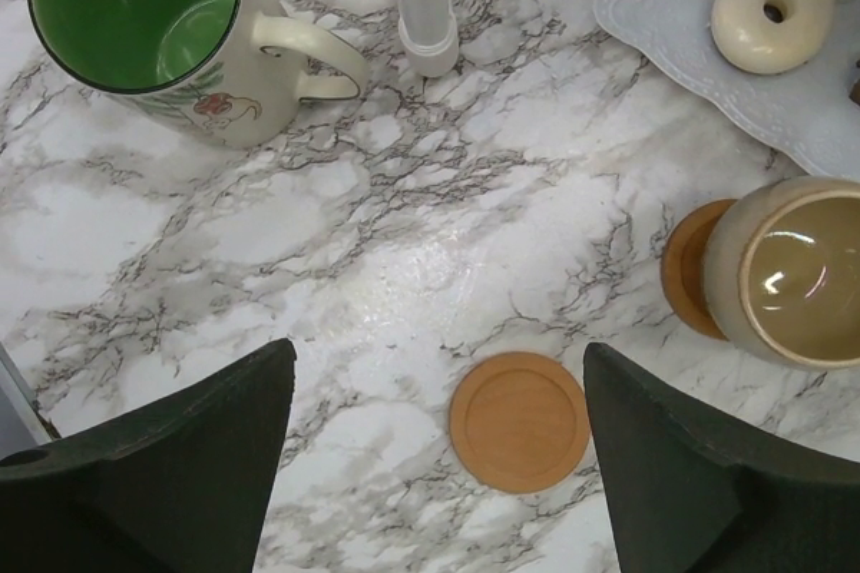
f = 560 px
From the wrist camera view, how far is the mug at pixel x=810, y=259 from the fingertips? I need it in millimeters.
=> ~257 millimetres
